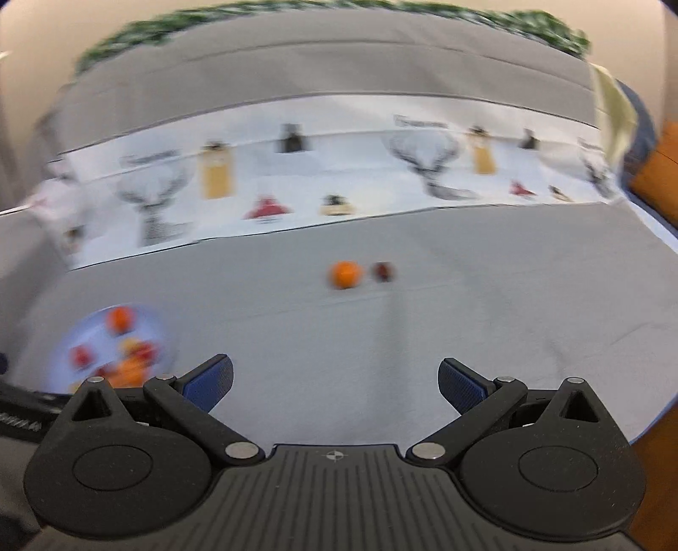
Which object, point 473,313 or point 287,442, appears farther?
point 473,313

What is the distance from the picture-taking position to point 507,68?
0.577m

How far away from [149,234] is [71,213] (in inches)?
7.96

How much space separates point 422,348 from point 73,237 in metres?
0.691

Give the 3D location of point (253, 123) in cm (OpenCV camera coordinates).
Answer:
(-17.2, -33.0, 57.7)

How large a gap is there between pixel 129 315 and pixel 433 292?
0.417 metres

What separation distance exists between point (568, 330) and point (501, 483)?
40.8 cm

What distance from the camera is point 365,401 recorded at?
29.3cm

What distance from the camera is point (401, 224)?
556 mm

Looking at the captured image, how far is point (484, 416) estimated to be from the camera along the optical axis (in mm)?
68

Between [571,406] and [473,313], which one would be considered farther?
[473,313]

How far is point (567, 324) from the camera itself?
1.138 ft

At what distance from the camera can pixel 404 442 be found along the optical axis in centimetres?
25.5

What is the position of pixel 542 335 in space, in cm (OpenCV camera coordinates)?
(26.1, 6.5, 33.9)

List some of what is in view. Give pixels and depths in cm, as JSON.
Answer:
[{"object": "orange fruit", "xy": [345, 274], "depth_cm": 42.5}, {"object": "plate", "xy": [157, 326], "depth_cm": 35.7}]

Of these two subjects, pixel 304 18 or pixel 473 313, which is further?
pixel 304 18

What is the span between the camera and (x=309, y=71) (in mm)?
549

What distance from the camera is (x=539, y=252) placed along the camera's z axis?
477mm
